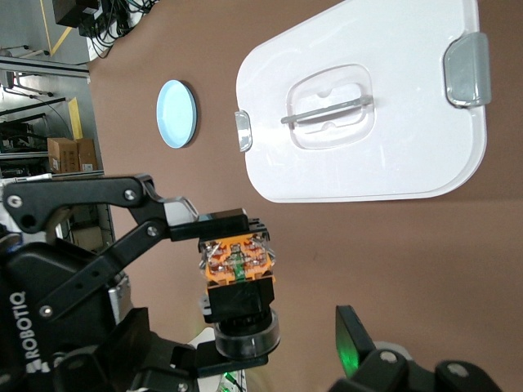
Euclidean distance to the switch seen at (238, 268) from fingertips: 0.029 metres.
